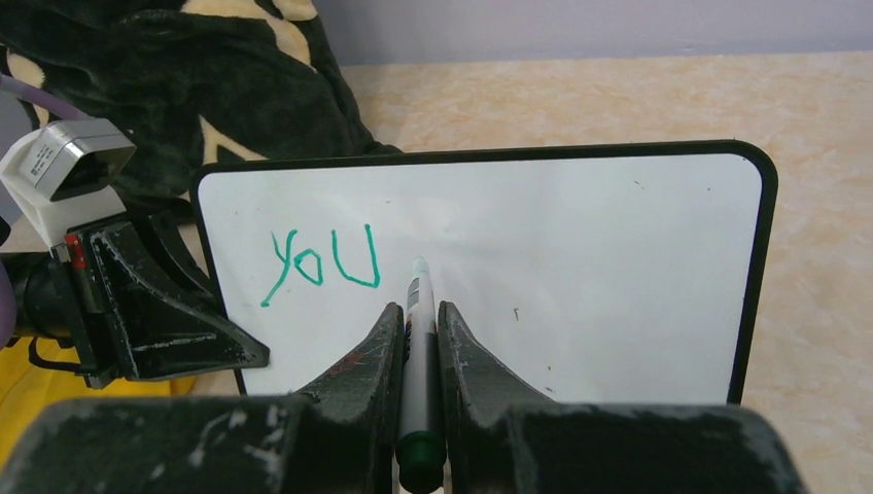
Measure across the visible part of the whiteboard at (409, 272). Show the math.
Physical size: about 29.8 cm
Edge pixels: (211, 272), (762, 272)
Size in pixels = 762 - 211 = 551 px
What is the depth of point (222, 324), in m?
0.280
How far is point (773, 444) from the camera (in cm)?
3.3
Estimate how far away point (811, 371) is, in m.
0.305
